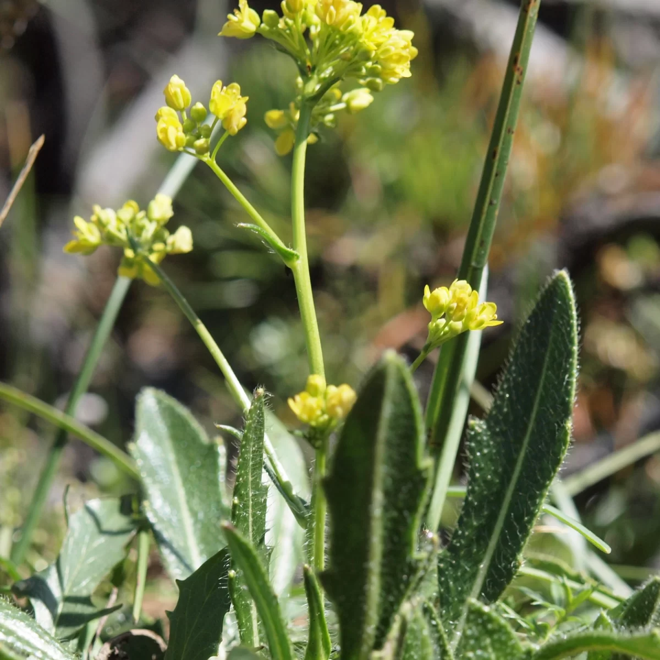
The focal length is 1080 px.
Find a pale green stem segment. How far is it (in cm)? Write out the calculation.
Pixel: (307, 326)
Endpoints: (301, 108), (320, 570)
Apparent span = √((320 - 301)² + (570 - 108)²) = 462 px
True span ≈ 8.2 cm
Depth = focal length · true span / apparent span = 1080 · 8.2 / 462 = 19.2 cm
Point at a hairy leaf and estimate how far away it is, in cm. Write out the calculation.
Pixel: (515, 456)
Endpoints: (456, 630), (567, 276)
Apparent span = √((567 - 456)² + (630 - 276)²) = 371 px
True span ≈ 7.1 cm
Depth = focal length · true span / apparent span = 1080 · 7.1 / 371 = 20.7 cm
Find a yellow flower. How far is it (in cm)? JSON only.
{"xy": [229, 106], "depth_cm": 19.8}
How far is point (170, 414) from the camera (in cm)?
25.3
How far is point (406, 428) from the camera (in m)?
0.17
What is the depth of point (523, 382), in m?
0.21
